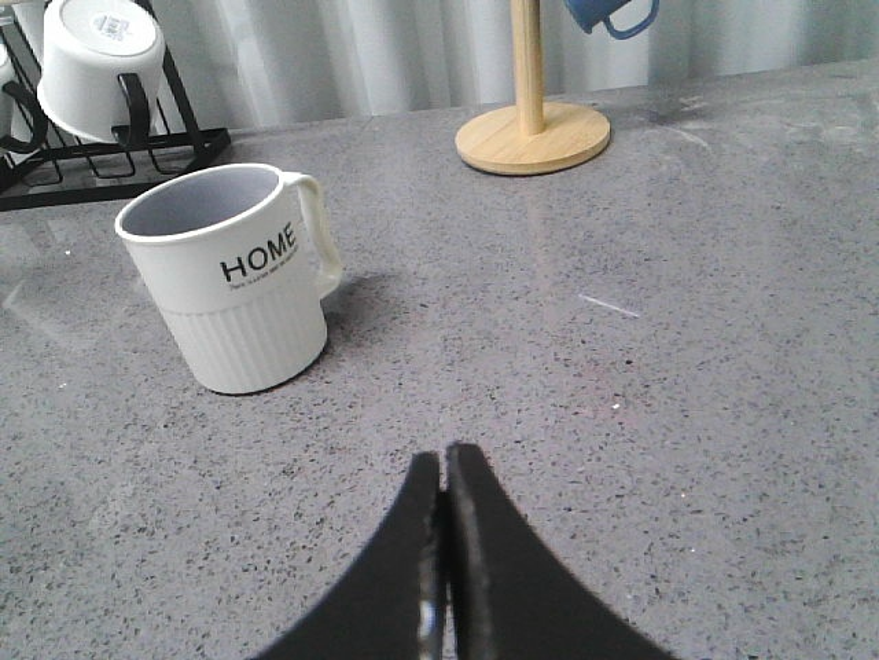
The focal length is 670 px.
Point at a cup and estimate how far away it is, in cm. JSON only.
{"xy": [212, 237], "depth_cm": 30.2}
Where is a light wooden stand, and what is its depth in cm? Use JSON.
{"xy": [536, 136], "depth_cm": 55.4}
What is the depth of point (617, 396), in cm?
31.1
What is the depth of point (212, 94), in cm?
75.8
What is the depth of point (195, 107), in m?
0.768
